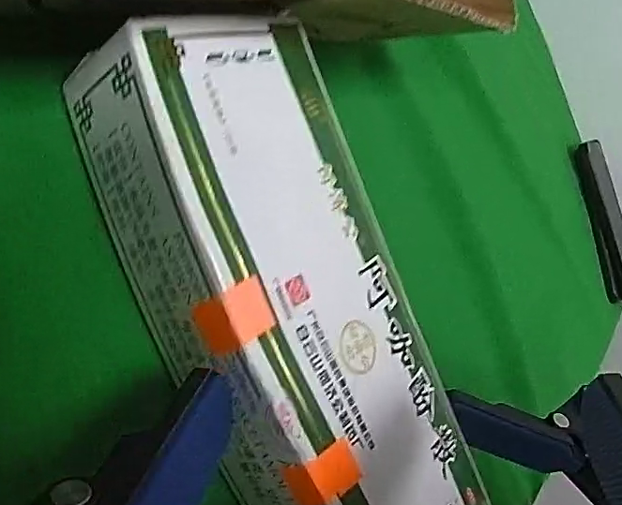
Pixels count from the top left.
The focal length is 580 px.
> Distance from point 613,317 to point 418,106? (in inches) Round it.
13 in
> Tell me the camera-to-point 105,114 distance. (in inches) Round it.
5 in
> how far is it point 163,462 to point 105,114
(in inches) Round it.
3 in
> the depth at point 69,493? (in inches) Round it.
3 in
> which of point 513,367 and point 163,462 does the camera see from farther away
point 513,367
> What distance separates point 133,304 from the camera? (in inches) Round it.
5 in
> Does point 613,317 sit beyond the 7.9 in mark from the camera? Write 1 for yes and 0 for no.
1
